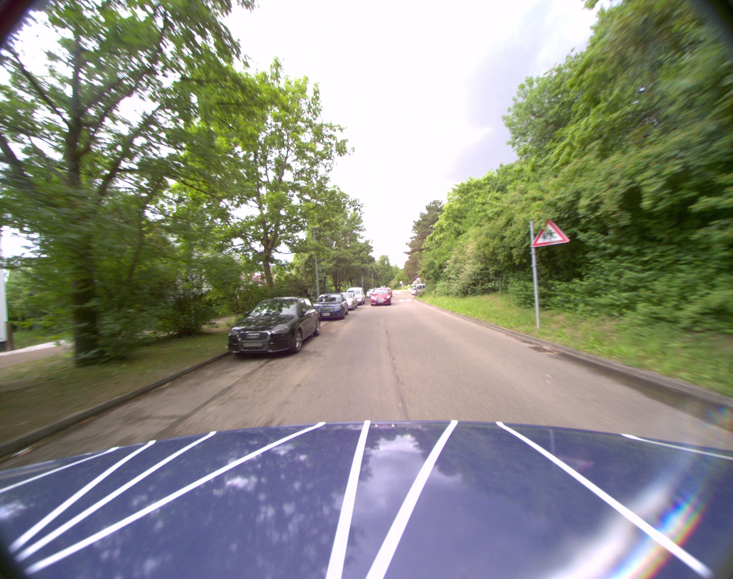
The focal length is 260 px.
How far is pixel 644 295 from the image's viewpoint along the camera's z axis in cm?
557

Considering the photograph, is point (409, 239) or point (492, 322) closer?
point (492, 322)

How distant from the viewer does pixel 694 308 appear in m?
4.55

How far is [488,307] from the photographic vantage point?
12311 mm

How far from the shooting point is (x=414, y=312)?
17117 mm

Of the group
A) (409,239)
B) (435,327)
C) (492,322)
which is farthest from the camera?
(409,239)

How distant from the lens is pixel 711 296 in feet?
14.7

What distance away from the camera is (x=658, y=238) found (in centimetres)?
523

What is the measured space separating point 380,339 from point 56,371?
25.6 ft

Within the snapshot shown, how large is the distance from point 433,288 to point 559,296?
20.6m

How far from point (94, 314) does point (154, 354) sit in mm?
2372

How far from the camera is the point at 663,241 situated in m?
5.16

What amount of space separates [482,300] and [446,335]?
7.21 m

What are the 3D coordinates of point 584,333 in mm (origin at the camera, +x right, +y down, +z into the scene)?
(5273, 990, 6254)

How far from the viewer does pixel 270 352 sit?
589 cm

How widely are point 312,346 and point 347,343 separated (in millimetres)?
1090

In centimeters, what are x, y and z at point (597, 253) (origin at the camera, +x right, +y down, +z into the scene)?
(620, -105, 695)

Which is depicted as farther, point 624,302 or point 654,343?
point 624,302

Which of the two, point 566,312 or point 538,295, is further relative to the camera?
point 538,295

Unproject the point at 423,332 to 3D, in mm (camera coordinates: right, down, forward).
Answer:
(2072, 1513, 9656)

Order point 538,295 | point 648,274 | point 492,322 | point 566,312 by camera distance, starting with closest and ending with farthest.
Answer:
point 648,274, point 566,312, point 538,295, point 492,322

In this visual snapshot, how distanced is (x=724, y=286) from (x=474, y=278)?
37.1 feet

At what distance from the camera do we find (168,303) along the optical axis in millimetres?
8299
